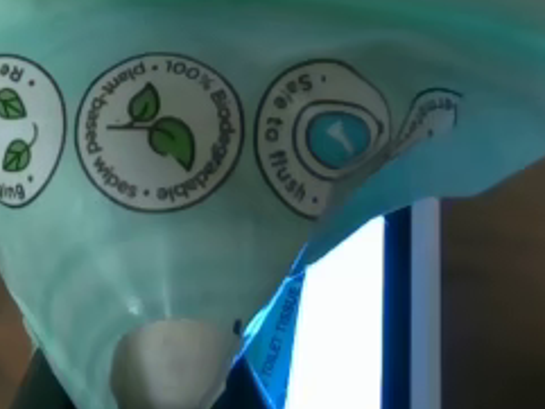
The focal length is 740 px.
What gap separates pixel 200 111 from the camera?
0.081 metres

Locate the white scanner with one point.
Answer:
(349, 335)

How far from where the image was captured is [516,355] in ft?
0.872

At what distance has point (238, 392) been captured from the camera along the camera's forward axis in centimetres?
7.5

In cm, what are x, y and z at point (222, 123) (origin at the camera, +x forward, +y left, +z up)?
(8.2, 0.6, 0.9)

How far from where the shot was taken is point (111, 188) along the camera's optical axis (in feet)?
0.255

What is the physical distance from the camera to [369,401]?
16.1cm

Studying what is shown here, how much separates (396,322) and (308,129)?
91 mm

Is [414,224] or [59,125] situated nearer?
[59,125]

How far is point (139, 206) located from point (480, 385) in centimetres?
20.7

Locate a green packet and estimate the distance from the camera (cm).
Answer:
(240, 143), 8.2 cm

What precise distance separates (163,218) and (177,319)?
0.011 m

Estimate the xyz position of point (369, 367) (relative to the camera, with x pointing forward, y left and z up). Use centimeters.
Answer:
(16.3, -1.9, -3.4)

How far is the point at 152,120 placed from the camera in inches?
3.13

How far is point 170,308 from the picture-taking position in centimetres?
7.8

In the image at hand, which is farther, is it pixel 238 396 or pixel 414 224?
pixel 414 224

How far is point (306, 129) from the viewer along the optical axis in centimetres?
8.6
